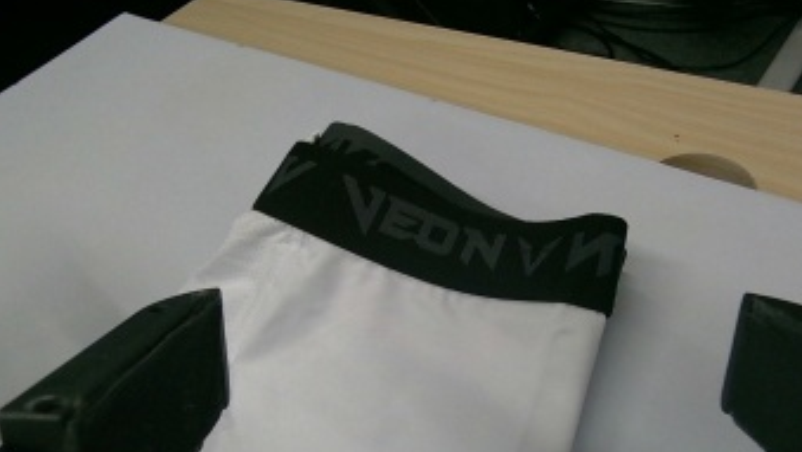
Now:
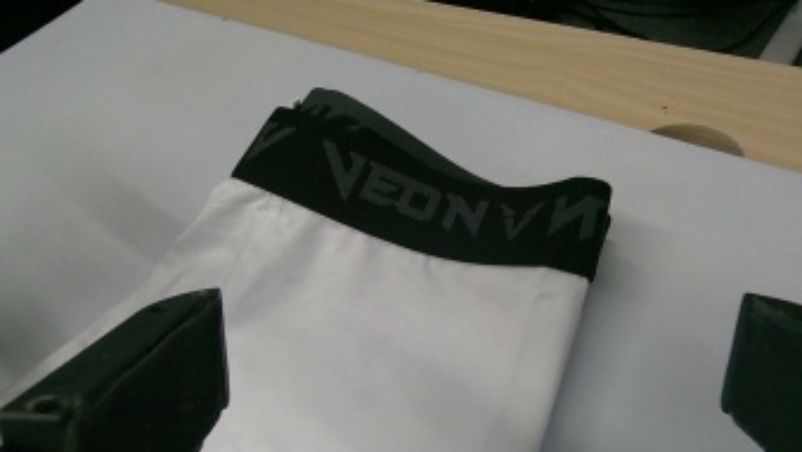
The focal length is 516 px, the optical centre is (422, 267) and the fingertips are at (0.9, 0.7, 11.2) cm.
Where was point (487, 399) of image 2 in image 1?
[510, 427]
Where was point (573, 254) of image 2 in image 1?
[591, 290]
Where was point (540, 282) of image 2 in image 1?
[559, 318]
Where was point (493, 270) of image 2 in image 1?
[512, 305]
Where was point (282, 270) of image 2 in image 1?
[303, 303]
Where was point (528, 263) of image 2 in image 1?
[547, 299]
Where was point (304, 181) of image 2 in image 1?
[324, 214]
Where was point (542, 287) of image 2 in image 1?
[561, 323]
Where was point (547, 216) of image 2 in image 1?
[565, 252]
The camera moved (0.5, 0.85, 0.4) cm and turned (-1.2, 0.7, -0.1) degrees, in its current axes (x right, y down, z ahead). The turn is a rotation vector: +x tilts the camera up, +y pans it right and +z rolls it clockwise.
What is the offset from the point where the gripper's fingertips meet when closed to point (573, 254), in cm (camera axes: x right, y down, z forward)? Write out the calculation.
Same point in image 1: (591, 290)
Lens distortion: small
Without the rotation = (591, 290) rotated by (1.2, -0.7, 0.1) degrees = (584, 279)
Disparity in y = 279 - 254 = 25 px
Pixels from centre = 279 - 267 = 12 px
Depth = (focal length * move down - pixels from centre * move ahead) / disparity = (516 * 0.85 - 12 * 0.4) / 25 = (438.6 - 4.8) / 25 = 433.8 / 25 = 17.4 cm
Right of the camera = (x - centre x) * depth / focal length = (573 - 422) * 17.4 / 516 = 5.1 cm
Down from the camera = (y - centre y) * depth / focal length = (254 - 267) * 17.4 / 516 = -0.4 cm
From the fingertips = (right, down, depth) - fingertips = (5.1, -0.4, 17.4) - (0.9, 0.7, 11.2) = (4.2, -1.1, 6.2) cm
Would the fingertips close on that exact spot? no
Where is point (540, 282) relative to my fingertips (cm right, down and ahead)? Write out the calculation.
Same point in image 1: (559, 318)
Lens distortion: small
Without the rotation = (559, 318) rotated by (1.2, -0.7, 0.1) degrees = (552, 307)
Disparity in y = 307 - 282 = 25 px
Pixels from centre = 307 - 267 = 40 px
Depth = (focal length * move down - pixels from centre * move ahead) / disparity = (516 * 0.85 - 40 * 0.4) / 25 = (438.6 - 16) / 25 = 422.6 / 25 = 16.9 cm
Right of the camera = (x - centre x) * depth / focal length = (540 - 422) * 16.9 / 516 = 3.9 cm
Down from the camera = (y - centre y) * depth / focal length = (282 - 267) * 16.9 / 516 = 0.5 cm
From the fingertips = (right, down, depth) - fingertips = (3.9, 0.5, 16.9) - (0.9, 0.7, 11.2) = (3.0, -0.2, 5.7) cm
Would the fingertips close on that exact spot? no
